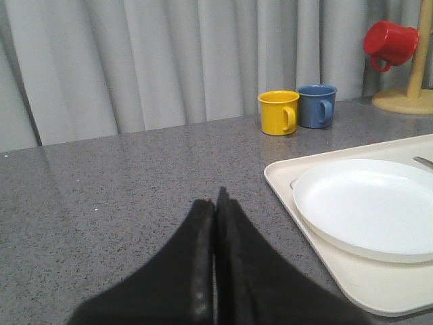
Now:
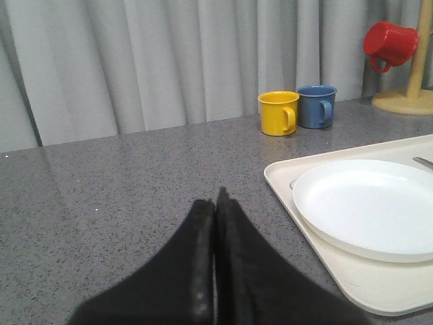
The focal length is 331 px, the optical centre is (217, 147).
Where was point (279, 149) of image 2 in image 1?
[279, 148]
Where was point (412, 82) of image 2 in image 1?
[412, 81]
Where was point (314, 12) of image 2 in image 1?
[315, 11]
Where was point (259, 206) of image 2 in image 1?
[259, 206]
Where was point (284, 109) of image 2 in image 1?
[284, 108]
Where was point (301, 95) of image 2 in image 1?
[301, 94]
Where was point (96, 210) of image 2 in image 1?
[95, 210]
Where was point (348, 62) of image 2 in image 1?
[349, 62]
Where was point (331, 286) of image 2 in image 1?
[332, 286]
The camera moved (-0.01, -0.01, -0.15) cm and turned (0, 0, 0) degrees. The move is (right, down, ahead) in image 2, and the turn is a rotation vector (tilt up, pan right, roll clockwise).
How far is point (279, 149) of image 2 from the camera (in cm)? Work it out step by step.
Same point in image 1: (279, 148)
Lens distortion: small
Without the rotation = (279, 148) rotated by (0, 0, 0) degrees = (279, 148)
Shift in y = 148 - 149 = -1 px, too small to triangulate
Depth by eye ≈ 58.0 cm
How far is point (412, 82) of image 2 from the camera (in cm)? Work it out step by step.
Same point in image 1: (412, 81)
Lens distortion: small
Without the rotation = (412, 81) rotated by (0, 0, 0) degrees = (412, 81)
Shift in y = 81 - 82 = -1 px, too small to triangulate
Depth by eye ≈ 69.8 cm
